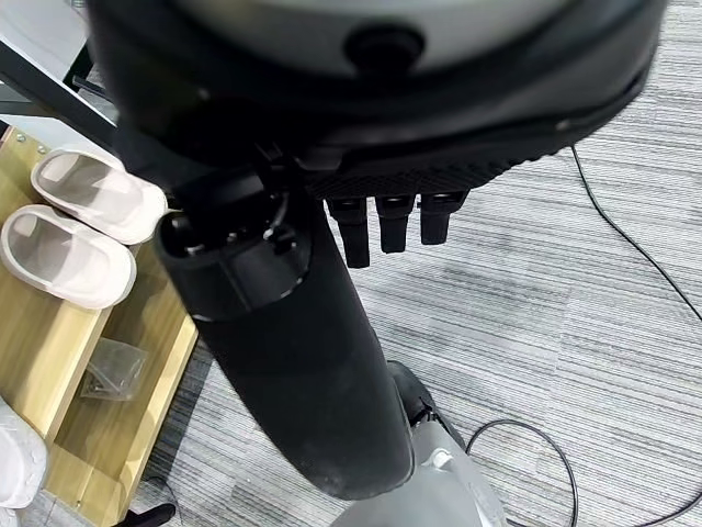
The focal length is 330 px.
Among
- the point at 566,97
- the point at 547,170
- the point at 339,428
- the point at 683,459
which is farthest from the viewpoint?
the point at 547,170

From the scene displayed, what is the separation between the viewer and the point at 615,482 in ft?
1.497

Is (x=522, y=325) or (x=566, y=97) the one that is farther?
(x=522, y=325)

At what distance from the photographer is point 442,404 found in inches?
21.27

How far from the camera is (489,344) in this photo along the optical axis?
547 mm

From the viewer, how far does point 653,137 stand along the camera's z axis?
569 mm

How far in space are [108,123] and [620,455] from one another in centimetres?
78.9

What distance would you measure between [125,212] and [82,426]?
44.1 centimetres

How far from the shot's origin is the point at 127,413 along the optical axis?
57.9cm

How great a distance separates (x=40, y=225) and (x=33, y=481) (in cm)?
30.7

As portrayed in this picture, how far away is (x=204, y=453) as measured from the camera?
62.5 cm

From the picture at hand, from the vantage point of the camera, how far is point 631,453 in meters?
0.460

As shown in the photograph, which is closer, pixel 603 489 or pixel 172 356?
pixel 603 489

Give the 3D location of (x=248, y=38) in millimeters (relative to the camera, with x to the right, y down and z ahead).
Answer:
(-12, -27, 38)

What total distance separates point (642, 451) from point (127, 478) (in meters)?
0.791

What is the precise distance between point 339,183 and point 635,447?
2.050 ft

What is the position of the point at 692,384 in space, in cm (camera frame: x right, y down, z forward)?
(48.6, 15.9, 46.2)

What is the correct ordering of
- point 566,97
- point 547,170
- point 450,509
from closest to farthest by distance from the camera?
point 566,97, point 450,509, point 547,170

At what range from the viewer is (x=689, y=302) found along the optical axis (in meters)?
0.490

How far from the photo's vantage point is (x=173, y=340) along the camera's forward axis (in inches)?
23.54

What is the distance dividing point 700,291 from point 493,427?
0.371 meters

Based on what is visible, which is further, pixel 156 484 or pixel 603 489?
pixel 156 484

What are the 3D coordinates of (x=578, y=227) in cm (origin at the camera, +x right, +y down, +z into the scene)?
(38.6, -7.8, 56.2)
